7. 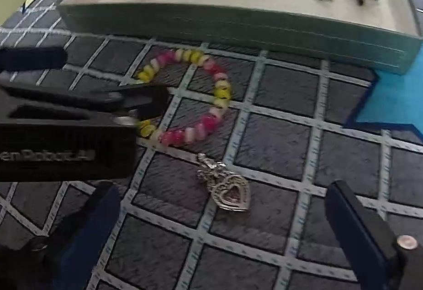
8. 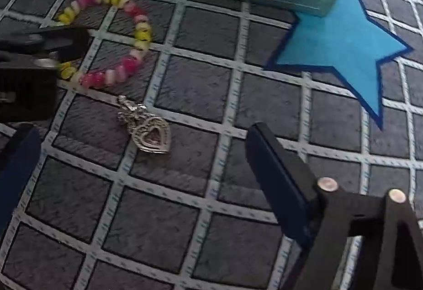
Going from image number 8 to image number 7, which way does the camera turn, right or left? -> left
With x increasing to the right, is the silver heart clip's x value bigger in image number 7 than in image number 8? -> yes
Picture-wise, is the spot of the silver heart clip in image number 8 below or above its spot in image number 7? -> above
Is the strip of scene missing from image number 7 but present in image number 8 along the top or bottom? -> bottom
